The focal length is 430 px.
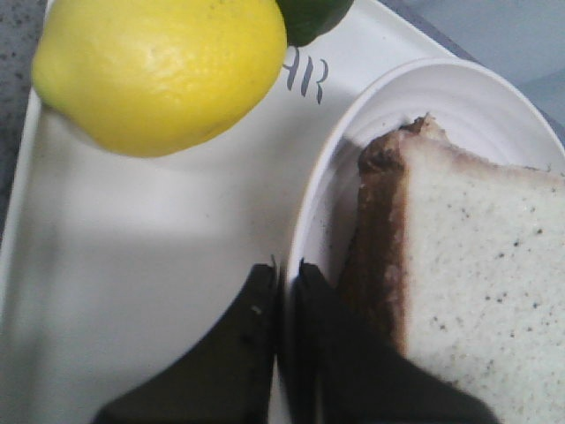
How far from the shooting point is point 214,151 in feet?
0.635

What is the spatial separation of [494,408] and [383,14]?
250 millimetres

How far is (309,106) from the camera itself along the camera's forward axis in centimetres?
24.3

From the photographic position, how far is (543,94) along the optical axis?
489mm

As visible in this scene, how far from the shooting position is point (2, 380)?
11.7 cm

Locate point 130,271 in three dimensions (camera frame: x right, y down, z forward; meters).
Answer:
(-0.055, 0.029, 0.157)

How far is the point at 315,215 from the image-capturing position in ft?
0.521

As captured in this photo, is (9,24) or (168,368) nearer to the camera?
(168,368)

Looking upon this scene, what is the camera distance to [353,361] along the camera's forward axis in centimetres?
7.3

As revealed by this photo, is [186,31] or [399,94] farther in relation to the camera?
[399,94]

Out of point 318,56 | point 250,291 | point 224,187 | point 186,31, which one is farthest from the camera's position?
point 318,56

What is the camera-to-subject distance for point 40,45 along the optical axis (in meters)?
0.125

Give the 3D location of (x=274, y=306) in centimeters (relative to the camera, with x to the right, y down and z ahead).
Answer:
(-0.2, 2.9, 10.9)

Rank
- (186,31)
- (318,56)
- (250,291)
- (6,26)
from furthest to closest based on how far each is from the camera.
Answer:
(318,56), (6,26), (186,31), (250,291)

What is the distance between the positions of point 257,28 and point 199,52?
2.4 cm

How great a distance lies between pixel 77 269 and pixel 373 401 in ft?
0.385

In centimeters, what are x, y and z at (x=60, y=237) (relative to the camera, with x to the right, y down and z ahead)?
(-7.4, 1.5, 14.4)

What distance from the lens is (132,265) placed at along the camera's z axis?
0.158 metres

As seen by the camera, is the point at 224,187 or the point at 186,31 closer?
the point at 186,31

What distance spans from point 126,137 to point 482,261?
0.387 ft

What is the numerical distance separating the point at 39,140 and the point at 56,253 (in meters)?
0.037

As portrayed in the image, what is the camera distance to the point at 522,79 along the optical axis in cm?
46.9

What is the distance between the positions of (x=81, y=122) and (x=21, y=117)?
31 millimetres
